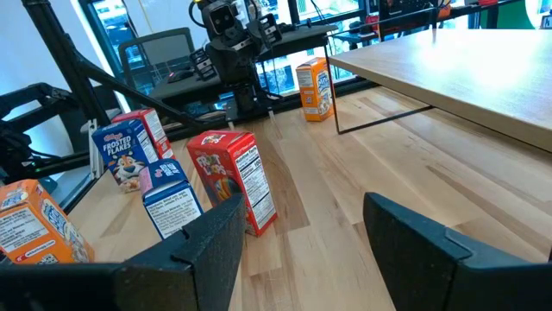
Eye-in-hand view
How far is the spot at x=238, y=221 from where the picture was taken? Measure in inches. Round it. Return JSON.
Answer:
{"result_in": 4}
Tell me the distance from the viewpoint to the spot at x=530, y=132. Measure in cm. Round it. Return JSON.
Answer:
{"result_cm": 15}
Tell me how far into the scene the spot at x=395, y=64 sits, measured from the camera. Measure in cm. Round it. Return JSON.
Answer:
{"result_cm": 33}
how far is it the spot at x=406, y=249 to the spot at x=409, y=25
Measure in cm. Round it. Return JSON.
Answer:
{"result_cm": 266}
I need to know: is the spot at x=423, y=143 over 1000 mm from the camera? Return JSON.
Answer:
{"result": false}
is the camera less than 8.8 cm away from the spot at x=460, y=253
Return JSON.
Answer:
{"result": true}
